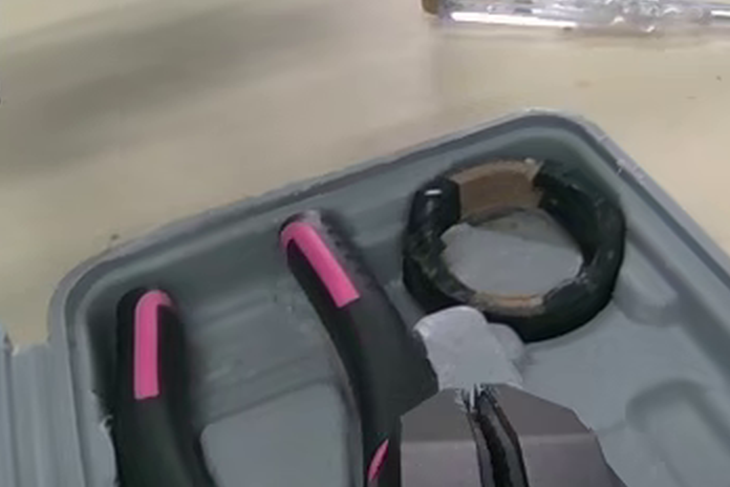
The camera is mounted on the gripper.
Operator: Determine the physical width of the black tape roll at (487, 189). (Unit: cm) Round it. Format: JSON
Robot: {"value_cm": 4}
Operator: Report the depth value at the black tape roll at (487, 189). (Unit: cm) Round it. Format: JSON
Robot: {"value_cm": 17}
